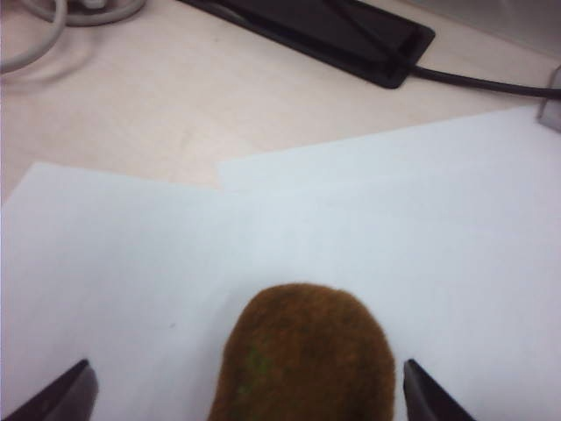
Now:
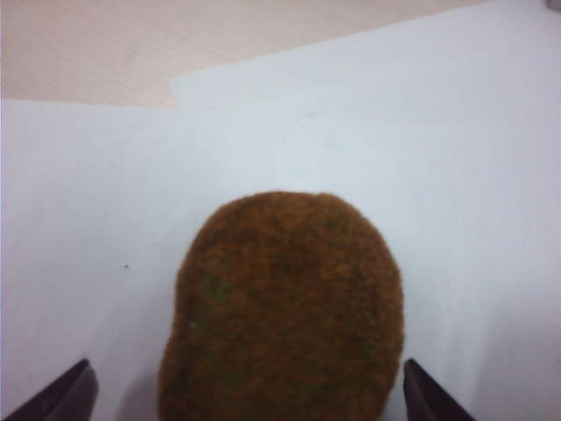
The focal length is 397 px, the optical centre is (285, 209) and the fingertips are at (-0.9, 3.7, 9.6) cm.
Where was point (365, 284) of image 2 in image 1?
[368, 371]
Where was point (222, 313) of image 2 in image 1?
[264, 384]
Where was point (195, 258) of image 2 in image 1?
[243, 335]
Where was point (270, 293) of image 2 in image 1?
[300, 372]
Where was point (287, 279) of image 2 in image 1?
[313, 362]
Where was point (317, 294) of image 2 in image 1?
[334, 376]
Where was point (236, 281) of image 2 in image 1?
[275, 360]
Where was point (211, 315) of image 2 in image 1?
[256, 384]
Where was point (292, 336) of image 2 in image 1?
[314, 408]
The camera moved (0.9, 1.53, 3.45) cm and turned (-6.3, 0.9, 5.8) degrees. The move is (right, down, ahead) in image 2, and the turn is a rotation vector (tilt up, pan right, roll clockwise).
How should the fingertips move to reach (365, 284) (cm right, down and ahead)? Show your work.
Match in image 1: (368, 371)
Lens distortion: small
Without the rotation = (368, 371) rotated by (6.3, -0.9, -5.8) degrees = (372, 313)
Shift in y = 313 - 284 = 29 px
Pixels from centre = 313 - 209 = 104 px
Depth = (focal length · move down - pixels from centre · move ahead) / shift = (397 · 1.53 - 104 · 3.45) / 29 = (607.41 - 358.8) / 29 = 248.61 / 29 = 8.6 cm
Right of the camera = (x - centre x) · depth / focal length = (365 - 285) · 8.6 / 397 = 1.7 cm
Down from the camera = (y - centre y) · depth / focal length = (284 - 209) · 8.6 / 397 = 1.6 cm
From the fingertips = (right, down, depth) - fingertips = (1.7, 1.6, 8.6) - (-0.9, 3.7, 9.6) = (2.6, -2.1, -1.0) cm
Would closing now pinch that exact spot? no
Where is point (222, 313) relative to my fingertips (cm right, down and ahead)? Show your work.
Match in image 1: (264, 384)
Lens distortion: small
Without the rotation = (264, 384) rotated by (6.3, -0.9, -5.8) degrees = (274, 336)
Shift in x = 274 - 222 = 52 px
Pixels from centre = 274 - 285 = -11 px
Depth = (focal length · move right - pixels from centre · move ahead) / shift = (397 · 0.9 - (-11) · 3.45) / 52 = (357.3 - (-37.95)) / 52 = 395.25 / 52 = 7.6 cm
Right of the camera = (x - centre x) · depth / focal length = (222 - 285) · 7.6 / 397 = -1.2 cm
Down from the camera = (y - centre y) · depth / focal length = (313 - 209) · 7.6 / 397 = 2.0 cm
From the fingertips = (right, down, depth) - fingertips = (-1.2, 2.0, 7.6) - (-0.9, 3.7, 9.6) = (-0.3, -1.7, -2.0) cm
Would closing now pinch that exact spot? no
